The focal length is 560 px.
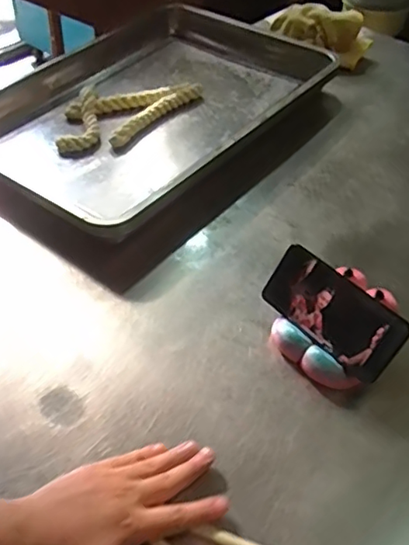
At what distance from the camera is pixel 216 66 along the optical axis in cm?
112.6

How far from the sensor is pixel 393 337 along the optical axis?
572 mm

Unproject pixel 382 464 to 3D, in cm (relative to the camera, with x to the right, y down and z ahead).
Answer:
(17.3, 18.9, 55.7)

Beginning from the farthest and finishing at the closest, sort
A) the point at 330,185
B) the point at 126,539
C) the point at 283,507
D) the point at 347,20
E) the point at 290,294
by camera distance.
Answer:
the point at 347,20 > the point at 330,185 > the point at 290,294 > the point at 283,507 > the point at 126,539

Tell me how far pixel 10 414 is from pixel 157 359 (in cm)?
16.8

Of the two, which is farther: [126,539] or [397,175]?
[397,175]

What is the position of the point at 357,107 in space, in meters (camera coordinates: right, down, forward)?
(0.265, -0.288, 1.032)

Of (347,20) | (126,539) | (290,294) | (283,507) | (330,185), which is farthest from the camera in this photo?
(347,20)

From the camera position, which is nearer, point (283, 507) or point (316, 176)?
point (283, 507)

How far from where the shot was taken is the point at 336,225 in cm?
81.3

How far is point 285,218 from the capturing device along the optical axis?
0.816 m

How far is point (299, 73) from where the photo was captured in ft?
3.530

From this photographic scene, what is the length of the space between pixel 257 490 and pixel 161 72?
34.37 inches

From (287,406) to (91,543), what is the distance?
0.824 feet

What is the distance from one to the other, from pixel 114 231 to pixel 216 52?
2.077 feet

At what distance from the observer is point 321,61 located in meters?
1.074

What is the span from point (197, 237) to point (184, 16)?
0.640 m

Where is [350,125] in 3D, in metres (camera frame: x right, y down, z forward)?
(0.243, -0.247, 0.989)

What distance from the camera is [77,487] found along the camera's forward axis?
46.8cm

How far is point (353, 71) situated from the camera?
113.5 cm

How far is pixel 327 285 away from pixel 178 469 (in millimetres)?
252

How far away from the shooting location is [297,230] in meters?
0.798
